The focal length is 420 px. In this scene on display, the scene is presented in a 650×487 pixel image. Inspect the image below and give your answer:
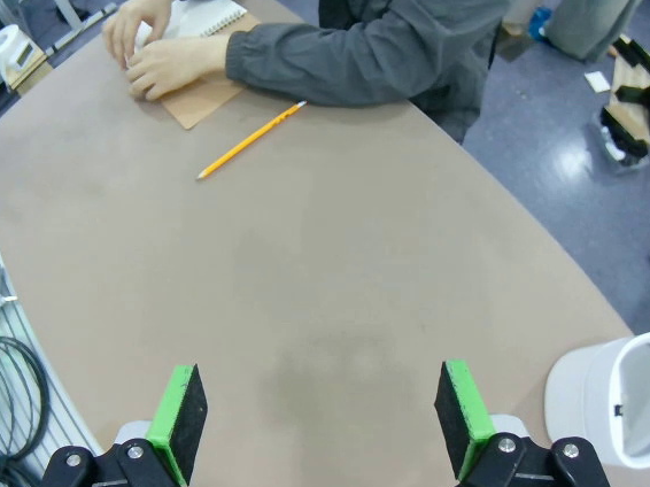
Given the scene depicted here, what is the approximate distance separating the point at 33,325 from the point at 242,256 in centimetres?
31.1

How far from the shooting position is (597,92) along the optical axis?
1.627 m

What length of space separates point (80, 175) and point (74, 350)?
248 millimetres

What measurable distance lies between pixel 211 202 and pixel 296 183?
0.355 feet

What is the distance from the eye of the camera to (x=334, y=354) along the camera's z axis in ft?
1.455

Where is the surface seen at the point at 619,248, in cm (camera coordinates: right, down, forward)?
(118.5, 1.1, 138.5)

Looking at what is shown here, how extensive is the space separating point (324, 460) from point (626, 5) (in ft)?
6.622

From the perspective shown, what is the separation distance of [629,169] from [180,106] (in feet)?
5.738

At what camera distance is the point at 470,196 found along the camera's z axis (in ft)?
1.636

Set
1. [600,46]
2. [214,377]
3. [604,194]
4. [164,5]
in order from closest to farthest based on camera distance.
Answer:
[214,377] < [164,5] < [604,194] < [600,46]

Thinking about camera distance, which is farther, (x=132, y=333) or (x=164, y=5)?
(x=164, y=5)

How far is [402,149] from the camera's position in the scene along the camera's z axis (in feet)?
1.709

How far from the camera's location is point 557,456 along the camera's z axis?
79 mm

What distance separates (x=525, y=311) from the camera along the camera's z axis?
45.1 centimetres

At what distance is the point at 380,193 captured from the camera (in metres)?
0.502

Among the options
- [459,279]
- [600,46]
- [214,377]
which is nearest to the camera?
[214,377]

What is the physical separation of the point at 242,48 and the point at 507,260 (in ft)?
1.399

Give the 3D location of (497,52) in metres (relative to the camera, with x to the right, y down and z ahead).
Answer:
(0.800, -0.896, 1.687)

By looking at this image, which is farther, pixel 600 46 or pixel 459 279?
pixel 600 46

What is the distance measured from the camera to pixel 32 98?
0.583m

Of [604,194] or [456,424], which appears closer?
[456,424]

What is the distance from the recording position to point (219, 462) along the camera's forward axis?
0.407 meters

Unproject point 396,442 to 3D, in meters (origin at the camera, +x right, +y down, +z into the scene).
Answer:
(0.078, 0.215, 0.411)
